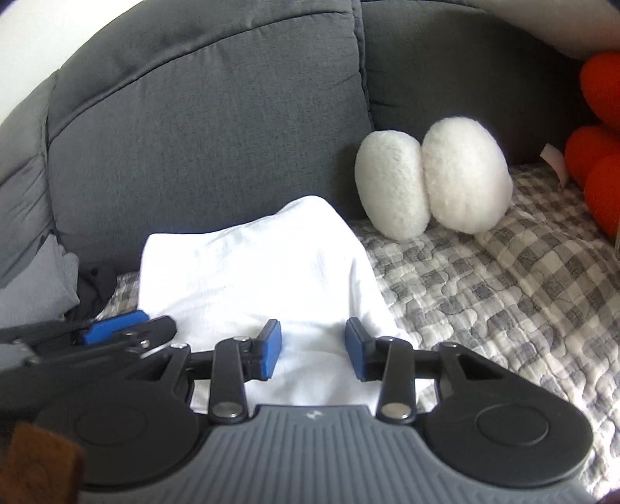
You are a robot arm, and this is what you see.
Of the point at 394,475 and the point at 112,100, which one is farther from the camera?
The point at 112,100 is further.
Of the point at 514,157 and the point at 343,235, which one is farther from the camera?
The point at 514,157 is further.
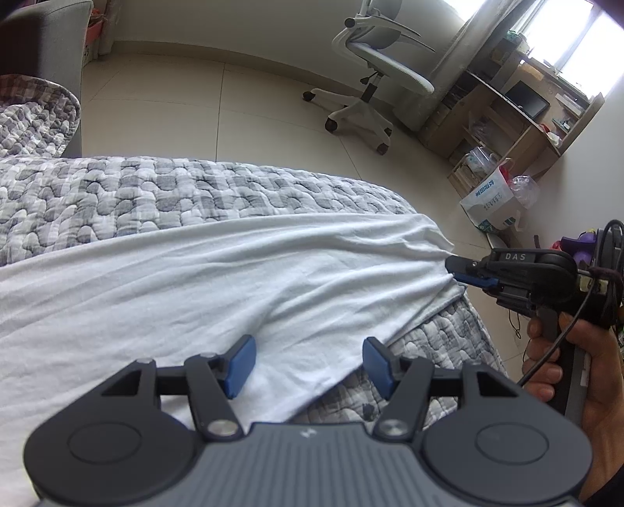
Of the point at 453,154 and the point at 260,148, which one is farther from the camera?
The point at 453,154 is further.
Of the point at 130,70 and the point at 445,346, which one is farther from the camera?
The point at 130,70 is further.
